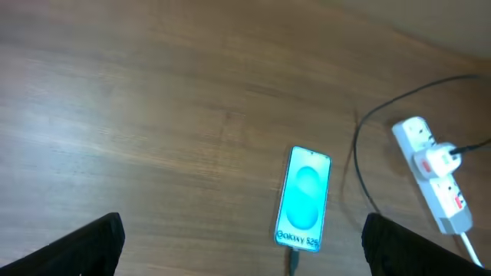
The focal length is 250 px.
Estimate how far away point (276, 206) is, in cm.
36.4
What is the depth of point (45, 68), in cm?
33.2
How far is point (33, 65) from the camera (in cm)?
32.9
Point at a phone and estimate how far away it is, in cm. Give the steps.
Location: (304, 196)
Edge pixels: (296, 247), (313, 151)
Apparent span = sqrt((313 - 296)**2 + (247 - 151)**2) = 97 px
Actual span ~ 14.6 cm
Distance = focal length * actual span / apparent span = 250 * 14.6 / 97 = 37.6 cm
